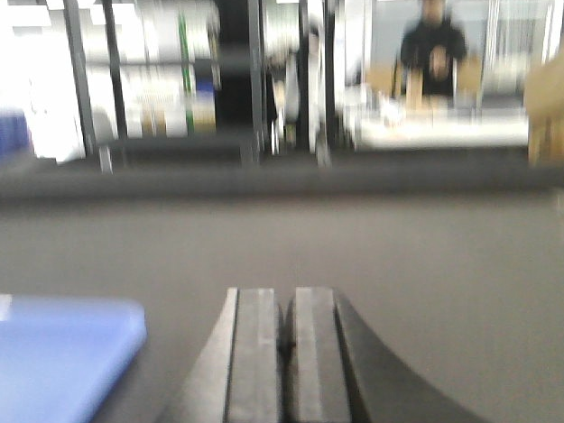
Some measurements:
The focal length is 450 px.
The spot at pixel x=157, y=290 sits 598 mm from the camera.
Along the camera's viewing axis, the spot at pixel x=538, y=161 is 955 mm out.
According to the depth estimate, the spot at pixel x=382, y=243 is 733 mm from the camera.
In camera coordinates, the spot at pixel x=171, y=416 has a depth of 73 mm.
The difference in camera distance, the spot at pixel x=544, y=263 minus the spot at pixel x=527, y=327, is 149 mm.
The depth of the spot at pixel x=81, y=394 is 365 mm.
